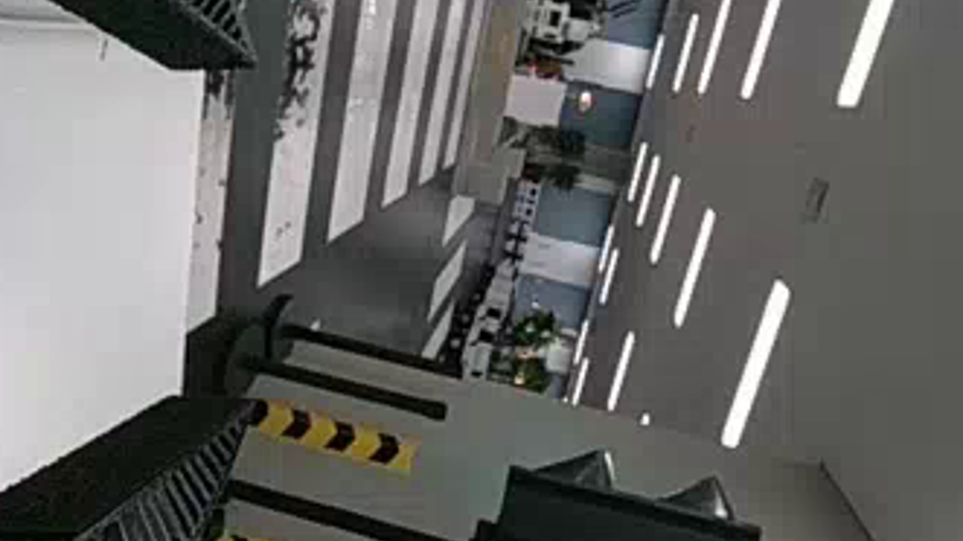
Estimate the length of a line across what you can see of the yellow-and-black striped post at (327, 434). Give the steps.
Real size ~ 62.6 cm
Edge pixels: (265, 417), (411, 459)
Size in pixels = sqrt((411 - 265)**2 + (459 - 417)**2) = 152 px
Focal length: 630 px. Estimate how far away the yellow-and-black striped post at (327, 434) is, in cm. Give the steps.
Distance from the camera = focal length * real size / size in pixels = 630 * 62.6 / 152 = 259.5 cm
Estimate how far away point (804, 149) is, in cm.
433.2
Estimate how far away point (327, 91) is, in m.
2.859
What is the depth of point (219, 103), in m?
2.013
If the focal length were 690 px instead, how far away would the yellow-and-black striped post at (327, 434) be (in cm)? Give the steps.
Distance from the camera = focal length * real size / size in pixels = 690 * 62.6 / 152 = 284.2 cm
